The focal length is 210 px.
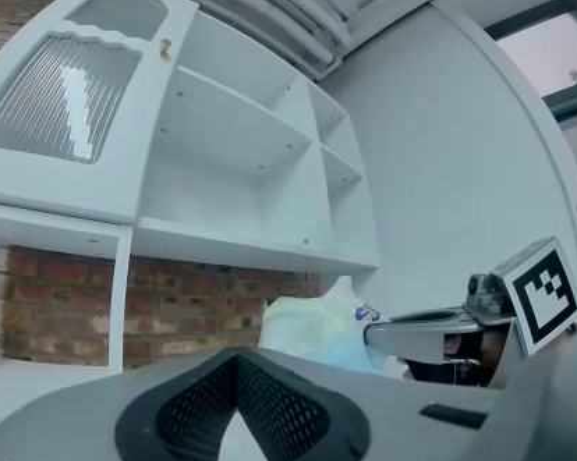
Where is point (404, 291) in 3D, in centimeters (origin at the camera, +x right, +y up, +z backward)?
(53.2, -26.6, -90.9)

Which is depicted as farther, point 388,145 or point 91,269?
point 388,145

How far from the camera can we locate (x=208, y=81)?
0.350 metres

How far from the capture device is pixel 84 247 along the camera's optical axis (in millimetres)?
228

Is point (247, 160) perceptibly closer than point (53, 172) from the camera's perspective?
No

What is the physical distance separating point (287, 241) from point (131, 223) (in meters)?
0.417

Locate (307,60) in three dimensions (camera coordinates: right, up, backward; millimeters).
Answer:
(168, 1079, -1175)

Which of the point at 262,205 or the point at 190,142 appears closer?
the point at 190,142

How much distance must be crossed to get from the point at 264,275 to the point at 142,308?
1.375 feet

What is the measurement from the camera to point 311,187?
1.801ft

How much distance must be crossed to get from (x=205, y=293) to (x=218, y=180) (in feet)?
1.118

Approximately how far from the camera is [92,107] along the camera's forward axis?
0.181m

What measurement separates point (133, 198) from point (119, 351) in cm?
17.8

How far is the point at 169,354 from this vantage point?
43.7 cm

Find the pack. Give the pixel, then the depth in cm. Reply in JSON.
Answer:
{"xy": [319, 329], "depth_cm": 18.8}

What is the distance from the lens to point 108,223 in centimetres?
18.2

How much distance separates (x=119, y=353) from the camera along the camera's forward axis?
0.157m

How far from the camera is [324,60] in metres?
1.141
